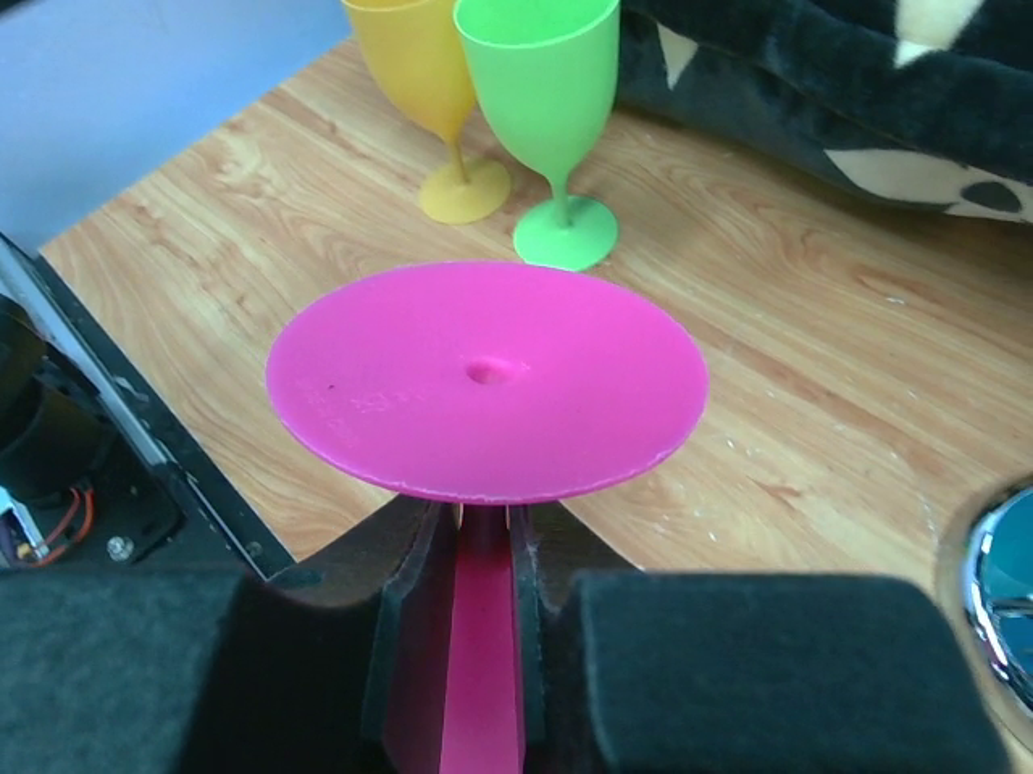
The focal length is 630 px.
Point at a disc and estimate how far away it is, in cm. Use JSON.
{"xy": [475, 382], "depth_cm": 10.6}
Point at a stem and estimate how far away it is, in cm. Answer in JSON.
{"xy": [454, 145], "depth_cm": 44.9}
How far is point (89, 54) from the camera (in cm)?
55.0
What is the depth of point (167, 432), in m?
0.422
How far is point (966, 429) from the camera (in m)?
0.331
